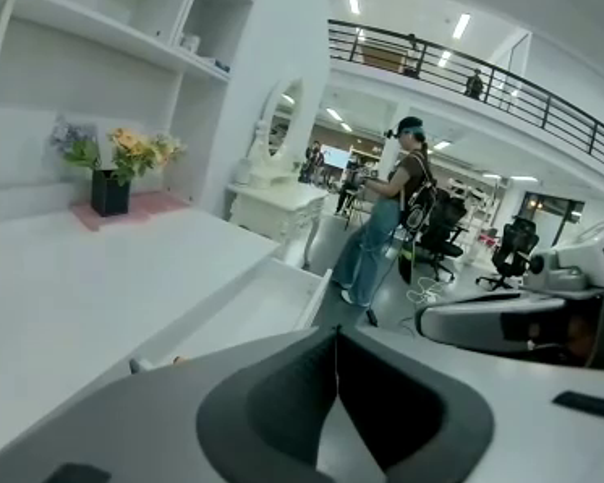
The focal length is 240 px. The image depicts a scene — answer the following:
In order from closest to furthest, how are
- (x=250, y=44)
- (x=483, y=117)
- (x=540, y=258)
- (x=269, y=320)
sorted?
(x=540, y=258), (x=269, y=320), (x=250, y=44), (x=483, y=117)

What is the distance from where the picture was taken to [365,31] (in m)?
3.434

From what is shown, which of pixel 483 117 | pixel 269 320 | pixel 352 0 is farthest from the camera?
pixel 352 0

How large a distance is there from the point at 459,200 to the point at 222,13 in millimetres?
4042

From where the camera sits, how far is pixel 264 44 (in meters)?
1.180

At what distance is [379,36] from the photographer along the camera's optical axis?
3.405 metres

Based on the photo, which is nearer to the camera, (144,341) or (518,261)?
(144,341)

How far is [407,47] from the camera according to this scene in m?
3.316

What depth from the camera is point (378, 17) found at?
3.607 m

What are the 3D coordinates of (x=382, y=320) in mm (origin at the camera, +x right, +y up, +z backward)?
(660, -669, -1940)

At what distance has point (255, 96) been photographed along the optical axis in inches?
53.45

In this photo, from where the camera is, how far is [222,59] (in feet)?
2.456

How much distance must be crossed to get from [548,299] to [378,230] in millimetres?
1666

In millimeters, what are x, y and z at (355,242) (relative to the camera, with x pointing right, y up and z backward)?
(443, -11, -2004)

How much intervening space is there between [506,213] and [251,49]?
6.086 meters

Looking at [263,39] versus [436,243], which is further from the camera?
[436,243]

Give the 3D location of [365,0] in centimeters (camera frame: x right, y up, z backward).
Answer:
(113.1, 482.8, -344.4)

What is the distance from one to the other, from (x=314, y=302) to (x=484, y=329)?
53.4 cm

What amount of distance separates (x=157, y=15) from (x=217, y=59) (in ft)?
0.954

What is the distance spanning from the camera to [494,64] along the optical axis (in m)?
3.384

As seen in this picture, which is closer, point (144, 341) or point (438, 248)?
point (144, 341)

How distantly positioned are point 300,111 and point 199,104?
1.347 meters

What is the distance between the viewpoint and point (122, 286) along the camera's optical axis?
1.512 ft
